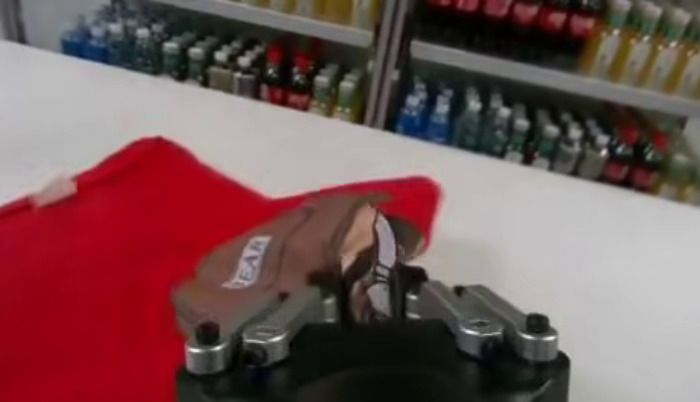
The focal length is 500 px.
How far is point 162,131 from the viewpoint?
455mm

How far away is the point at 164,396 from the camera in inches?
9.21

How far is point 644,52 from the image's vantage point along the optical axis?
1192mm

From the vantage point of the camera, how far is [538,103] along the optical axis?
148.4cm

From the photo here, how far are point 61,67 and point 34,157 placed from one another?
19.8cm

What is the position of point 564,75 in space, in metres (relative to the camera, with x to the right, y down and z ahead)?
(0.545, -0.318, 1.244)

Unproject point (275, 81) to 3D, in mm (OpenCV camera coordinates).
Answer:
(-202, -326, 1382)

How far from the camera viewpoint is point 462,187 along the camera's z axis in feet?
1.491

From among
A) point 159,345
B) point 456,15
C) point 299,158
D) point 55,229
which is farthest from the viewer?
point 456,15

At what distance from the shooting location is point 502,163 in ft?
1.678

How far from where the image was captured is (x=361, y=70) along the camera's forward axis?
149.4 centimetres

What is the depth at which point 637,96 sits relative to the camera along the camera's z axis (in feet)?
3.950

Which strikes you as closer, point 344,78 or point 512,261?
point 512,261

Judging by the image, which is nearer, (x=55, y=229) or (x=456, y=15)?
(x=55, y=229)

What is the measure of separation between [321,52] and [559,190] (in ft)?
3.782

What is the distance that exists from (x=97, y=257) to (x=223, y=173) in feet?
0.412

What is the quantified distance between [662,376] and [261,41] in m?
1.480
